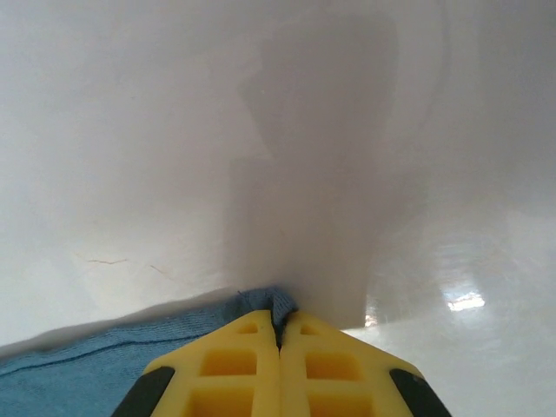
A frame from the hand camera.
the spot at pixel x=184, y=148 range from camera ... 8.1 centimeters
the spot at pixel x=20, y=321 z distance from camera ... 10.8 centimeters
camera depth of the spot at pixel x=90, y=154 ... 8.5 centimeters
